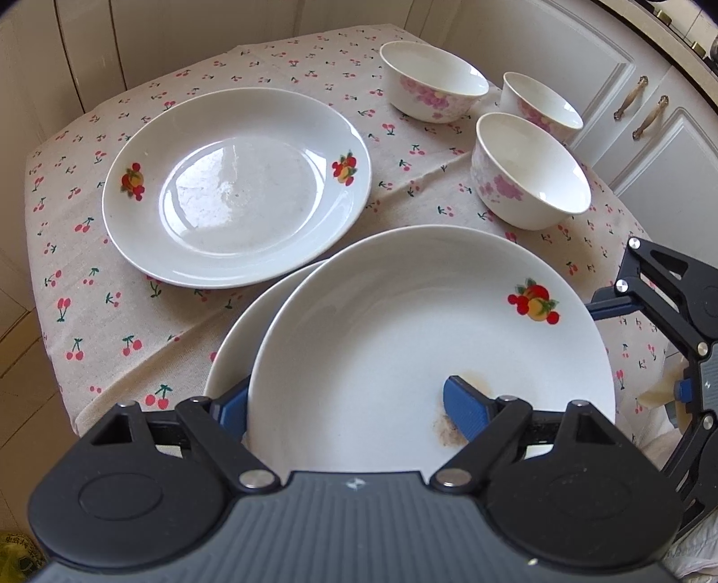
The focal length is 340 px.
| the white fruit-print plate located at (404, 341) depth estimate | 16.1 cm |
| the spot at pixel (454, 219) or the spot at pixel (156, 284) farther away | the spot at pixel (454, 219) |
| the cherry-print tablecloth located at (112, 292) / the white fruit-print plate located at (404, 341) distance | 17.9 cm |
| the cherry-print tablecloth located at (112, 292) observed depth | 17.1 cm |
